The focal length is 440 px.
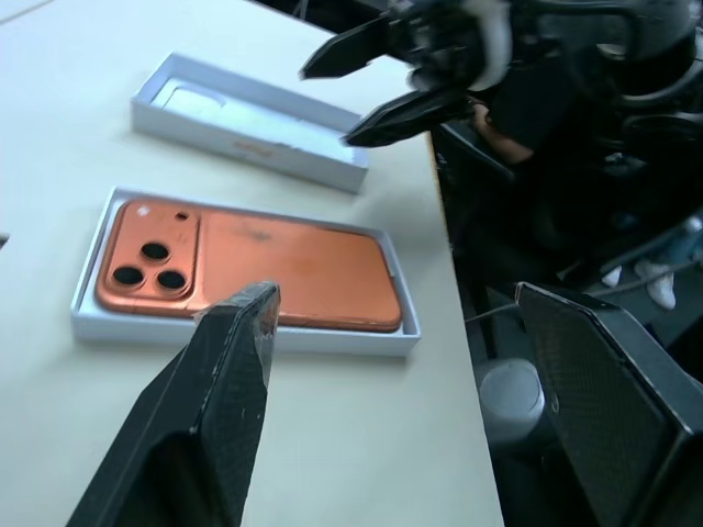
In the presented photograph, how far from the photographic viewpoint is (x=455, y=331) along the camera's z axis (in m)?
0.281

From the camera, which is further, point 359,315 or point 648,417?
point 359,315

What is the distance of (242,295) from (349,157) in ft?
1.066

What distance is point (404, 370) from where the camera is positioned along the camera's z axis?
244 mm

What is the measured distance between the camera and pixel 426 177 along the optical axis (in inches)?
20.16

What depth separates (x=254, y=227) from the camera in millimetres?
261

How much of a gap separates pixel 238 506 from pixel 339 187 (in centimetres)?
29.9

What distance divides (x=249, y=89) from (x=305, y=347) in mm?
257

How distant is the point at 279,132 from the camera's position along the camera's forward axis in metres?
0.374

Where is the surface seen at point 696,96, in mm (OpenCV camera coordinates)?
(246, -120, 304)

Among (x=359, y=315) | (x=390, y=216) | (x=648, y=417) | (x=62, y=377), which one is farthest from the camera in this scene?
(x=390, y=216)

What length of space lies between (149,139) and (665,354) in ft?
1.053

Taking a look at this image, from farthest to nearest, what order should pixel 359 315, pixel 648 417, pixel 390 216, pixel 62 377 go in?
pixel 390 216 → pixel 359 315 → pixel 62 377 → pixel 648 417

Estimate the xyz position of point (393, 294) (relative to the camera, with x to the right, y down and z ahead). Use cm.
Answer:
(2.7, 1.8, 26.7)

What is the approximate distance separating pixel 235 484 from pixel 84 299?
16.4 cm

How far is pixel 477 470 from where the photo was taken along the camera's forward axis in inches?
8.67

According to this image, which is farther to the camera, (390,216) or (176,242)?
(390,216)

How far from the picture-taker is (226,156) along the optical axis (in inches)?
12.80

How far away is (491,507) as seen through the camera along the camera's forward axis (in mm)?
209

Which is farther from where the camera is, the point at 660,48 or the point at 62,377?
the point at 660,48

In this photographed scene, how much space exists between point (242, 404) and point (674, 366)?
0.067m

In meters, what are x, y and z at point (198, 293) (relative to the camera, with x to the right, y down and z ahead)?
(-0.075, 0.014, 0.215)

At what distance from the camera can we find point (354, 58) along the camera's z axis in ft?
1.028
